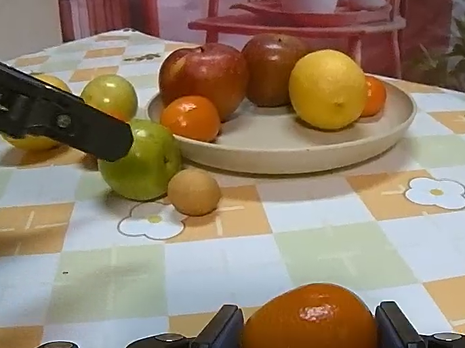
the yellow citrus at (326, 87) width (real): 5.4 cm
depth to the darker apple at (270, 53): 38.4 cm
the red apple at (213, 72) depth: 34.3 cm
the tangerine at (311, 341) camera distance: 12.8 cm
